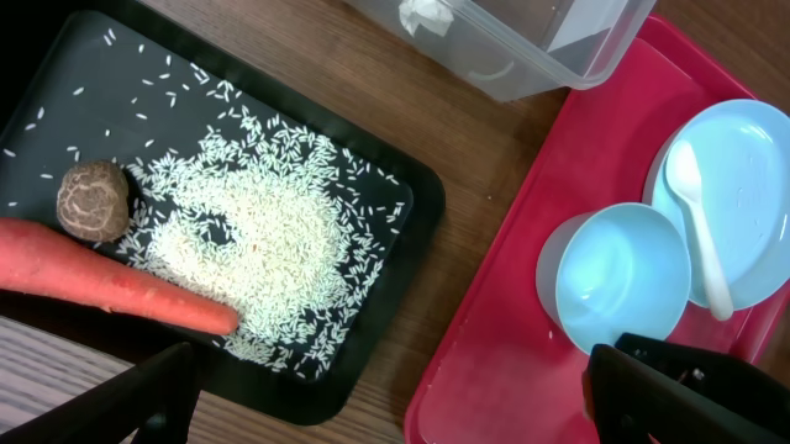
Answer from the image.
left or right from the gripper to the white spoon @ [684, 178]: right
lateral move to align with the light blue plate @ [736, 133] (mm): right: 311
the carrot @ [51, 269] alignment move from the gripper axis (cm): left: 19.1, down: 4.8
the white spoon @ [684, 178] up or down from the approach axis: down
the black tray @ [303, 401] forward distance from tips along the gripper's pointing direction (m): 0.129
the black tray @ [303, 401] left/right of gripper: left
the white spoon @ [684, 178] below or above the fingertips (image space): above
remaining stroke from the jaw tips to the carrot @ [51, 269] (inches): 4.5
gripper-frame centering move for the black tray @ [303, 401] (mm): left: 66, down: 168
